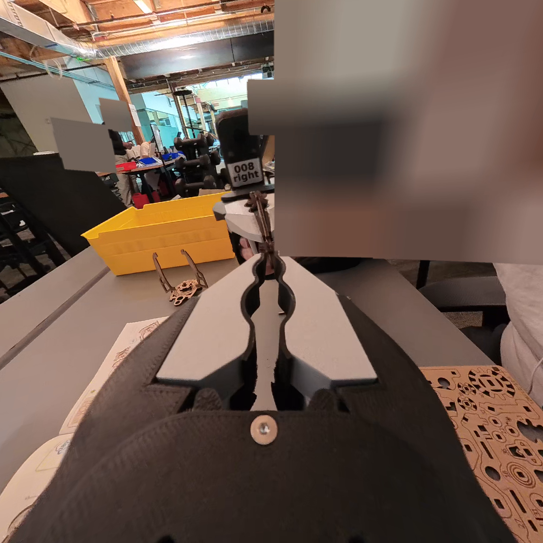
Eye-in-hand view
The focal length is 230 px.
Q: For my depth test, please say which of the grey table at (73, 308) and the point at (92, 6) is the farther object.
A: the point at (92, 6)
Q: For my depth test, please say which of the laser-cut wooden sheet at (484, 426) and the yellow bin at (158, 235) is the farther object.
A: the yellow bin
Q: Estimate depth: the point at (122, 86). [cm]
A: approximately 490.3 cm
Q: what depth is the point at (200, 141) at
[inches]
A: approximately 39.9 in
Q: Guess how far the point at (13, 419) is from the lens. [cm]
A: approximately 23.7 cm
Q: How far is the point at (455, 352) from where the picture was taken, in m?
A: approximately 0.236 m
